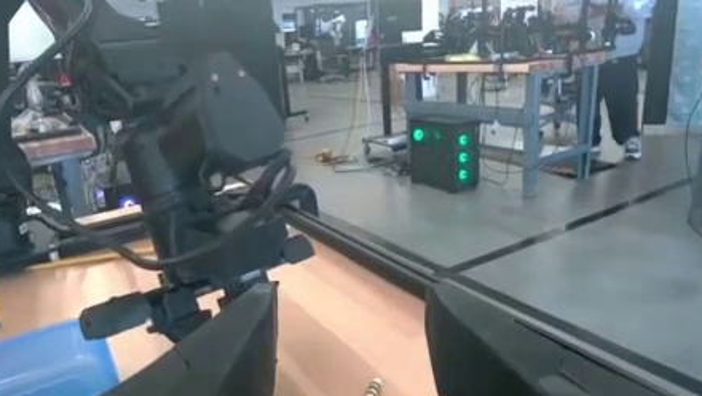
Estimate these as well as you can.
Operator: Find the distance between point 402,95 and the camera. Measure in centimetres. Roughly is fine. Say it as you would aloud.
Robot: Three hundred eighty-seven centimetres
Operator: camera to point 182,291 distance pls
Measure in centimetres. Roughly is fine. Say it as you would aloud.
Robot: Thirty-five centimetres
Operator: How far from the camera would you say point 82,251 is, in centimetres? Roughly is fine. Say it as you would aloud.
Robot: Sixty-seven centimetres
